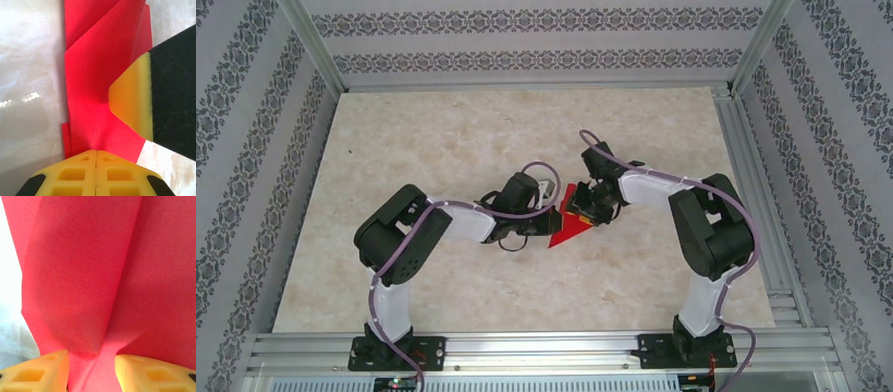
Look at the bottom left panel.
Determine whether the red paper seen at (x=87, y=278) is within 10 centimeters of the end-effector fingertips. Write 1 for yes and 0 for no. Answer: 1
